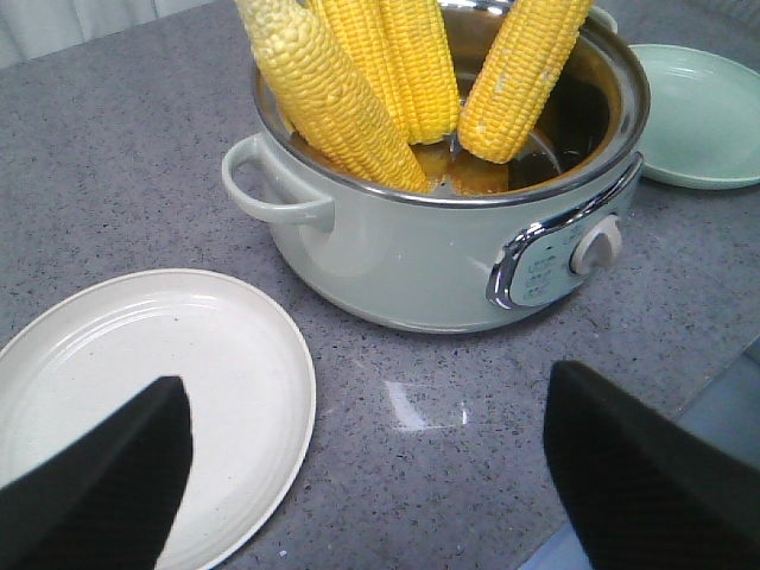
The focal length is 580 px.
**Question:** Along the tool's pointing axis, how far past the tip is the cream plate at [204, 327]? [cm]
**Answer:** 24.7 cm

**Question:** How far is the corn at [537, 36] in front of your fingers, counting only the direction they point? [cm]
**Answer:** 29.6 cm

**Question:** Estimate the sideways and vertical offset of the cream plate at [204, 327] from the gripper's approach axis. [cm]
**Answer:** Left 10.4 cm, down 11.4 cm

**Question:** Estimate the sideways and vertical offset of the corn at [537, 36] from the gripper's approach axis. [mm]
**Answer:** Right 113 mm, up 65 mm

